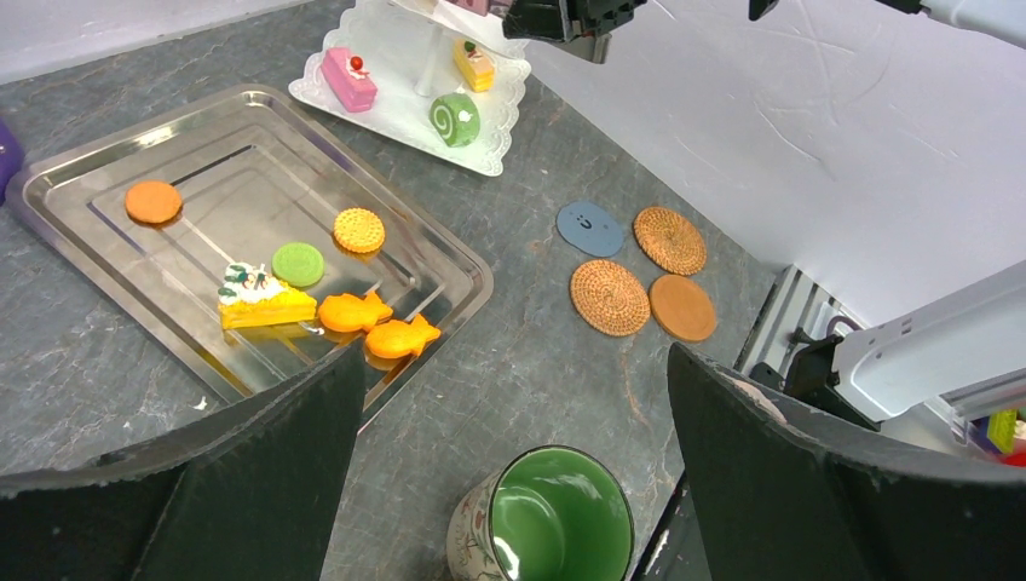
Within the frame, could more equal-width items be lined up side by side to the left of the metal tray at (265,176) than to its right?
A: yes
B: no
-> B
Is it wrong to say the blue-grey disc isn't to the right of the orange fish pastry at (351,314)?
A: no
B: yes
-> B
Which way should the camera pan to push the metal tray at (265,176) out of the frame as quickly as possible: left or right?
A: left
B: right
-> B
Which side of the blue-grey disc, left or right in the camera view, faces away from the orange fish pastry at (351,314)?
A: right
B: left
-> A
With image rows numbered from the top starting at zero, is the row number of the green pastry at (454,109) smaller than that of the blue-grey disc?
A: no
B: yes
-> B
